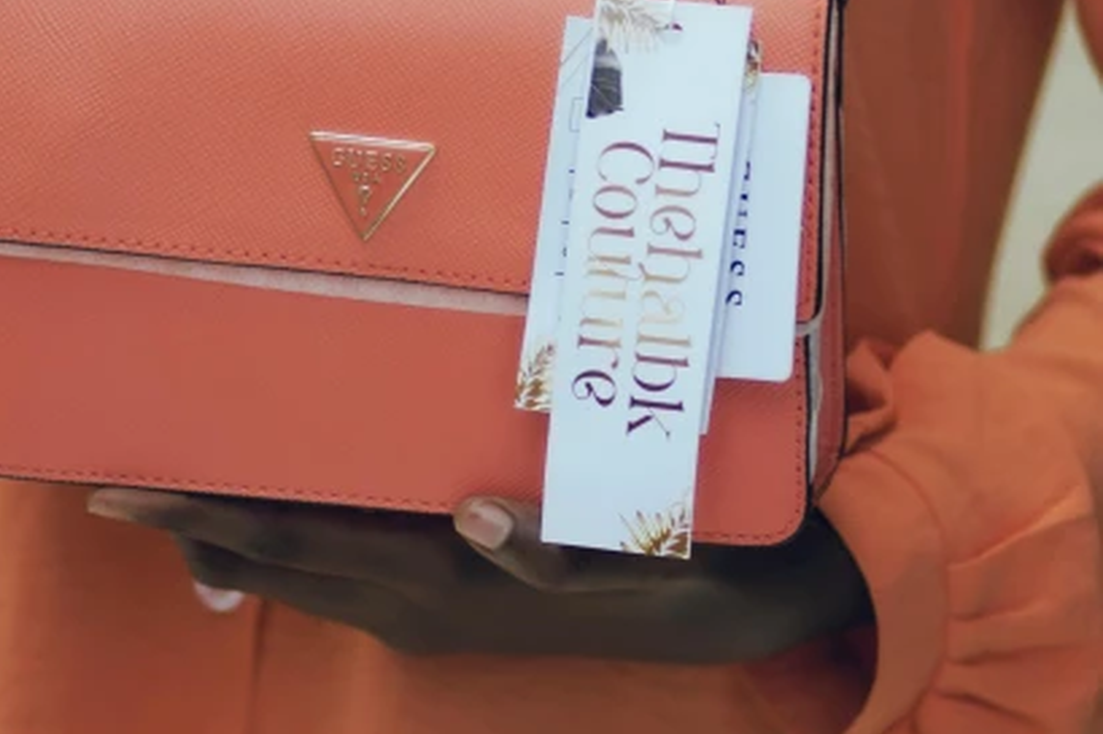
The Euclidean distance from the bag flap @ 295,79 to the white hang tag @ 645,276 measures 9 centimetres.
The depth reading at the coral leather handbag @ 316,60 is 86 centimetres.
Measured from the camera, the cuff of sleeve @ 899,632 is 89 centimetres away.
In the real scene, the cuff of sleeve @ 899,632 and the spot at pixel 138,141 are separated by 22 centimetres, point to point.
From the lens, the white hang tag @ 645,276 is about 83 centimetres away.
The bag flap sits 86 centimetres from the camera.
